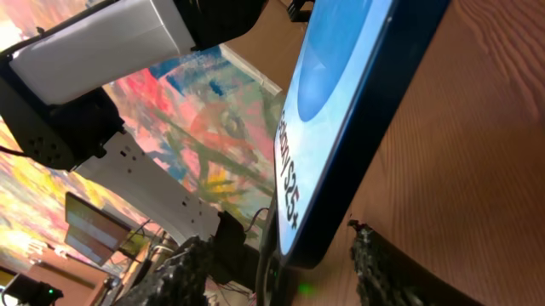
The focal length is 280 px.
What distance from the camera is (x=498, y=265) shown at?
241 mm

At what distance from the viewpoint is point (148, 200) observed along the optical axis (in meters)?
0.364

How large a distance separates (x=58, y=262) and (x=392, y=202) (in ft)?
13.191

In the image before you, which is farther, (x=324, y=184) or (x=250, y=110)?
(x=250, y=110)

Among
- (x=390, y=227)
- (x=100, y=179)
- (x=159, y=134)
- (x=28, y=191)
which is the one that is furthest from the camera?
(x=28, y=191)

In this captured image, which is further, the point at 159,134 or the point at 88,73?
the point at 159,134

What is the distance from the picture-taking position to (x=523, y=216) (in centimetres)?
24.7

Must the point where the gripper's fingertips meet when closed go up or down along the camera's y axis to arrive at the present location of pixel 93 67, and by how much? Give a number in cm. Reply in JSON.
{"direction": "up", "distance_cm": 10.9}

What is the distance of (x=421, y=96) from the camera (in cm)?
46.4

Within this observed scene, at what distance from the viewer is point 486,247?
0.256 meters

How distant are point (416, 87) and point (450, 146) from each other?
0.173 metres

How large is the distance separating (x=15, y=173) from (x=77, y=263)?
1.673 metres

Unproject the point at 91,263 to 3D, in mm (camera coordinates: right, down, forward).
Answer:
(-1950, 1223, 2991)

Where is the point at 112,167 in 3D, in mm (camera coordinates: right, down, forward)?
(-192, 20, 336)

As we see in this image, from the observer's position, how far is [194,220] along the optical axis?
0.399 meters

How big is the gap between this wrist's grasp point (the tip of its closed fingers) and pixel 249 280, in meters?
0.391

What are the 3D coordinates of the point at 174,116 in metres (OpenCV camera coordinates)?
(-0.379, -0.142, 1.102)

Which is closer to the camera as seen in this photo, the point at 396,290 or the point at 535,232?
the point at 396,290

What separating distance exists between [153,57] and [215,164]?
40.97 inches

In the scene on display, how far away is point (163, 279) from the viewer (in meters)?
0.071

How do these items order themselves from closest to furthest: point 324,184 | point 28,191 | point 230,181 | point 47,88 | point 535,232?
point 324,184 < point 535,232 < point 47,88 < point 230,181 < point 28,191

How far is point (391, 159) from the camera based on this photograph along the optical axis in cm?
43.3

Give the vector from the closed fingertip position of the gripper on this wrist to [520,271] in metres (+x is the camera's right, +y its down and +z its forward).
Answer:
(0.208, 0.065, 0.132)

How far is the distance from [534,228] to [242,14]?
300mm

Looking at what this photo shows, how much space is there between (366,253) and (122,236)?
187.8 centimetres

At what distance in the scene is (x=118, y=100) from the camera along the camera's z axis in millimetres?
1118

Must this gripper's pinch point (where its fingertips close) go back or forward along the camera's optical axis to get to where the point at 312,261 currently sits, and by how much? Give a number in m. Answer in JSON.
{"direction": "back", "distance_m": 0.027}
